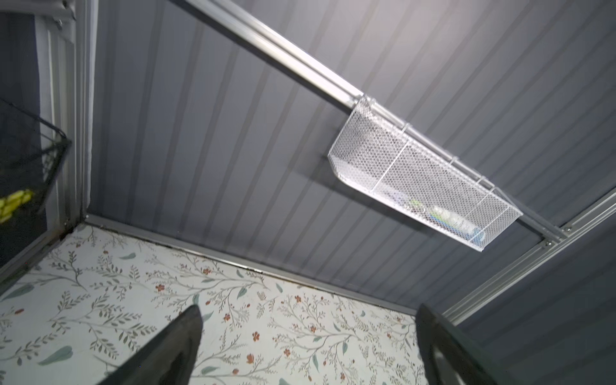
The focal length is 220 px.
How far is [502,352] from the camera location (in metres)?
0.690

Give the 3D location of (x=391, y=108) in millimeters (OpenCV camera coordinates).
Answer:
(162, -154, 424)

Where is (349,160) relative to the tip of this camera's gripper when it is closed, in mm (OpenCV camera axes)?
(67, -99, 253)

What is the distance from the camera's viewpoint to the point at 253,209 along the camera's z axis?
0.526 meters

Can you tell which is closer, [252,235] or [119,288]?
[119,288]

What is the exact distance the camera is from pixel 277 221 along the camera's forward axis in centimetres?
55.1

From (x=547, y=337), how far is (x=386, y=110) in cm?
78.5

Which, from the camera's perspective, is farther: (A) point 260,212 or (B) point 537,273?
(B) point 537,273

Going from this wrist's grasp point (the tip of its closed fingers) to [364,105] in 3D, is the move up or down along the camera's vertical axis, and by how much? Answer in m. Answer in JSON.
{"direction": "up", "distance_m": 0.190}

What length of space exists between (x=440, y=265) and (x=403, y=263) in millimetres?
132

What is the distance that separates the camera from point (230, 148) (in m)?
0.444

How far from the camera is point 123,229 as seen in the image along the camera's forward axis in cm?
49.3

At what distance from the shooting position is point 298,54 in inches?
13.73

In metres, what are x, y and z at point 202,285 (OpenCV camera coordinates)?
(-0.233, 0.191, 0.474)

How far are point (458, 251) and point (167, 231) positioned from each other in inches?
32.73

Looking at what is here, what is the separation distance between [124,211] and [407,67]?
66.4cm

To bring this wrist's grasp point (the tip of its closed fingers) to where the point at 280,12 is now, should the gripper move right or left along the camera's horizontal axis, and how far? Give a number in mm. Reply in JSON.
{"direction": "left", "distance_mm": 44}

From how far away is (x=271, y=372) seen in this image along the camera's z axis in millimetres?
417

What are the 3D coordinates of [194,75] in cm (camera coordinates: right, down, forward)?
(-19.7, -18.9, 37.3)

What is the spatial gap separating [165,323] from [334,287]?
0.451m

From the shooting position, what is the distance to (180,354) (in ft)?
0.259

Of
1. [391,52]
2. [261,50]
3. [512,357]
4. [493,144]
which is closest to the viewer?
[261,50]

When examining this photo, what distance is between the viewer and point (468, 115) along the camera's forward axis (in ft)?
1.454

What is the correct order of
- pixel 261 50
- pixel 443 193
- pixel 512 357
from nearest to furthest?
pixel 261 50, pixel 443 193, pixel 512 357

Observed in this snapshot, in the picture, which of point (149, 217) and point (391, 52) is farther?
point (149, 217)

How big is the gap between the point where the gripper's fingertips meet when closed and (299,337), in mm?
479

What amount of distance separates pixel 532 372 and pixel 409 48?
0.892m
